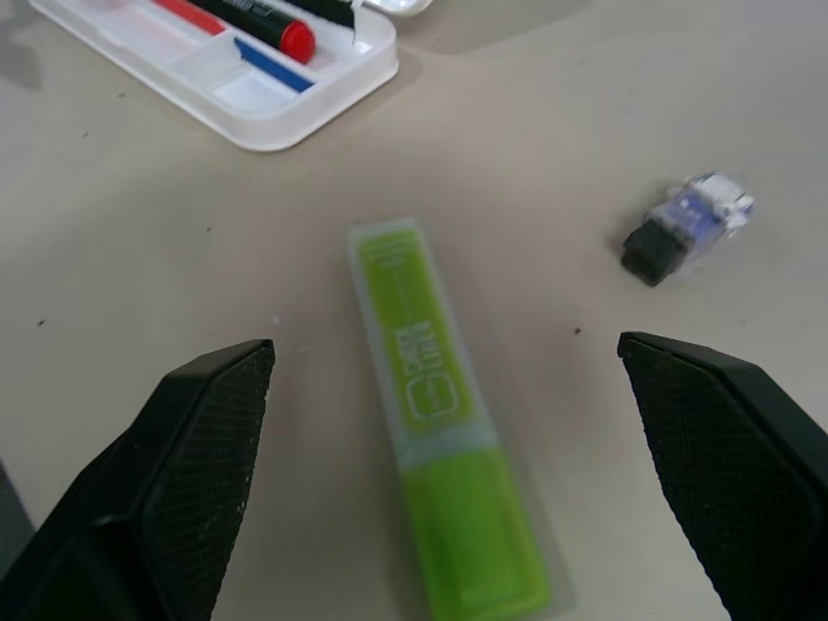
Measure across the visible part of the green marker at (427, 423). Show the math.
Actual span ≈ 2.5 cm
Endpoints: (390, 433), (486, 410)
Span in pixels = √((486 - 390)² + (433 - 410)²) = 99 px
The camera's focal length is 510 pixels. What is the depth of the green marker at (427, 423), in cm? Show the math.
Depth = focal length · actual span / span in pixels = 510 · 2.5 / 99 = 12.9 cm
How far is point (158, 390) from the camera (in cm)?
7.1
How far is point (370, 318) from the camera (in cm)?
14.6
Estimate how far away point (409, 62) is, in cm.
23.0
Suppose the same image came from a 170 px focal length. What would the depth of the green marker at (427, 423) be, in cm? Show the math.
Depth = focal length · actual span / span in pixels = 170 · 2.5 / 99 = 4.3 cm
